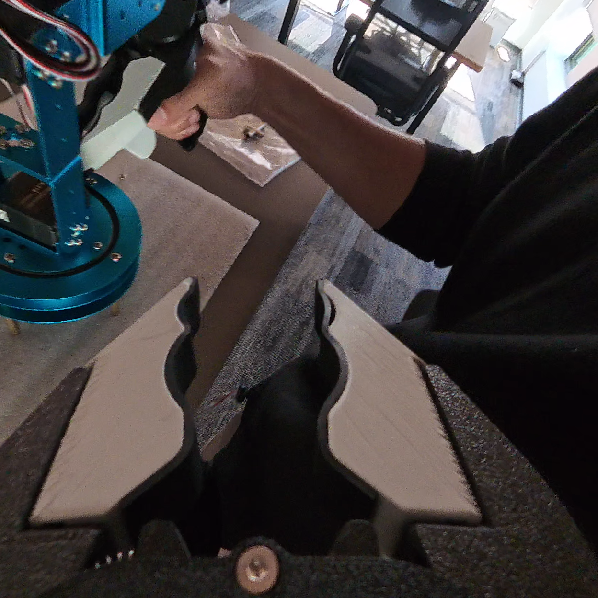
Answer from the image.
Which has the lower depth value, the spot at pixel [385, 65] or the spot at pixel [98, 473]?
the spot at pixel [98, 473]
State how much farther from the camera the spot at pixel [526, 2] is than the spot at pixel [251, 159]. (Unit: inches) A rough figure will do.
182 in
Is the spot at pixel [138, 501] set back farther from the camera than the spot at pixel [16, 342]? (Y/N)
N
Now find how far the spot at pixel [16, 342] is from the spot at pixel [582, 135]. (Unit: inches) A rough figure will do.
16 in
